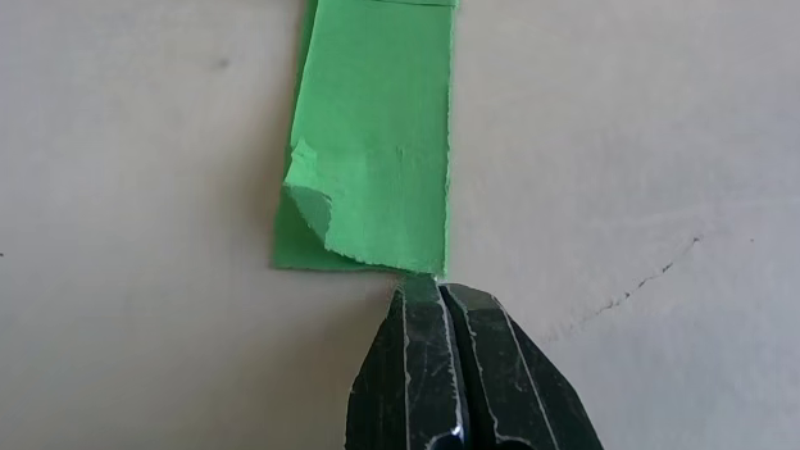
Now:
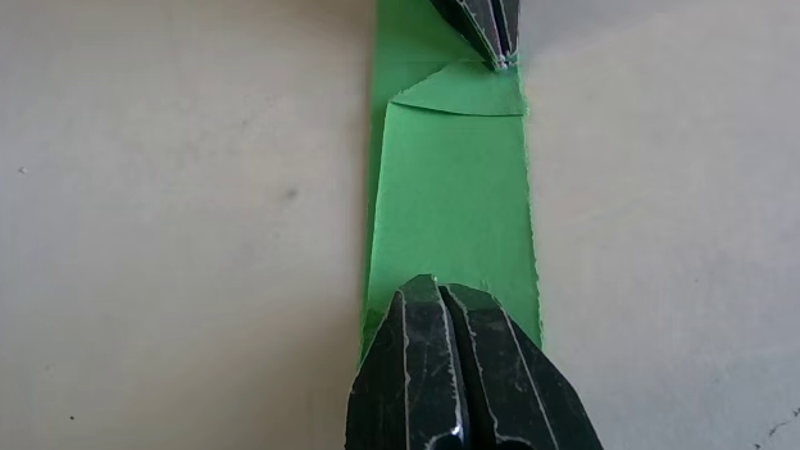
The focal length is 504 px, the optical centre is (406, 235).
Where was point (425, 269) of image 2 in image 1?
[340, 137]
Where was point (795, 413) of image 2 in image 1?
[663, 269]
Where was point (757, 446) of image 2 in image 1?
[627, 294]
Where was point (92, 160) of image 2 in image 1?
[20, 29]
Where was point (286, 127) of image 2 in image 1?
[218, 5]
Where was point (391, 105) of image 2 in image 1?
out of view
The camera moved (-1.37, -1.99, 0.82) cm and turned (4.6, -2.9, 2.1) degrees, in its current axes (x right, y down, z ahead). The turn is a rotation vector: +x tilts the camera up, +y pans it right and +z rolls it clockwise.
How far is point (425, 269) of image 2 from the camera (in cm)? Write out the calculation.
Match in image 1: (340, 137)
Lens distortion: small
With the camera's turn undone = (340, 137) rotated by (-4.6, 2.9, -2.1) degrees = (364, 181)
Shift in y = 181 - 269 = -88 px
Pixels from centre = 181 - 235 = -54 px
Depth = (focal length * move down - pixels from centre * move ahead) / shift = (504 * (-1.99) - (-54) * 0.82) / (-88) = (-1002.96 - (-44.28)) / (-88) = -958.68 / (-88) = 10.9 cm
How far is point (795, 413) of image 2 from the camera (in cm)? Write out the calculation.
Match in image 1: (663, 269)
Lens distortion: small
With the camera's turn undone = (663, 269) rotated by (-4.6, 2.9, -2.1) degrees = (700, 301)
Shift in y = 301 - 413 = -112 px
Pixels from centre = 301 - 235 = 66 px
Depth = (focal length * move down - pixels from centre * move ahead) / shift = (504 * (-1.99) - 66 * 0.82) / (-112) = (-1002.96 - 54.12) / (-112) = -1057.08 / (-112) = 9.4 cm
